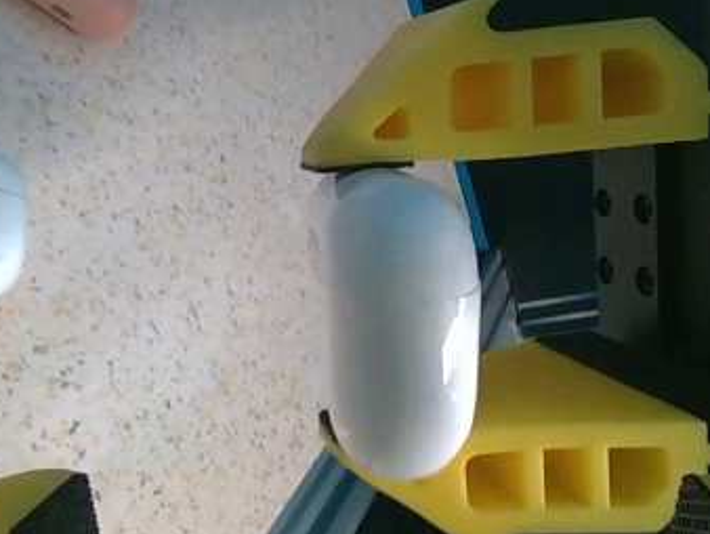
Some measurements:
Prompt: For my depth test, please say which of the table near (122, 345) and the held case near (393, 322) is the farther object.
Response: the table

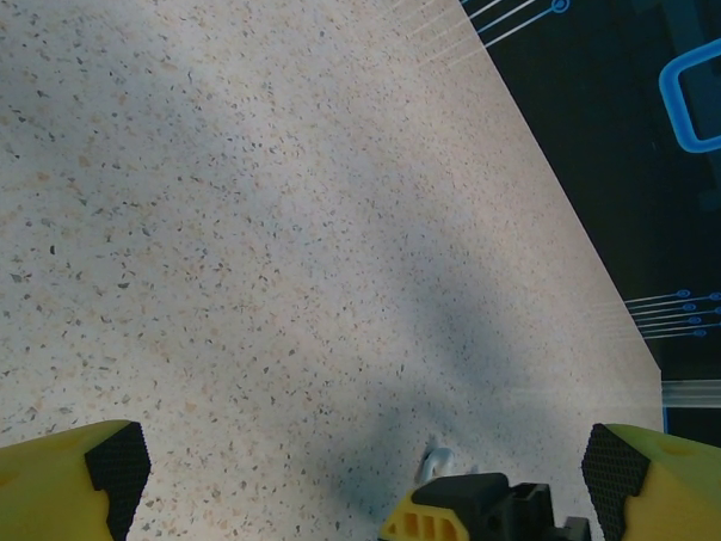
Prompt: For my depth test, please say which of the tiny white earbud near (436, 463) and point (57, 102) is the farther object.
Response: the tiny white earbud near (436, 463)

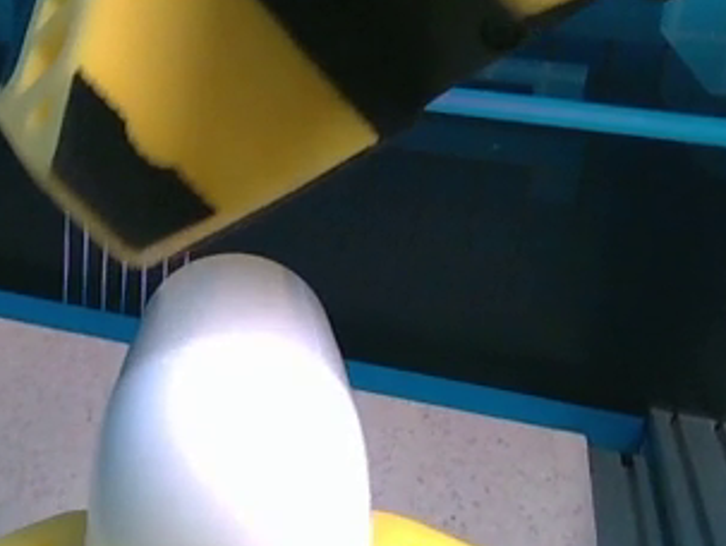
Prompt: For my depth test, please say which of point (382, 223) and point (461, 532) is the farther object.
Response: point (382, 223)

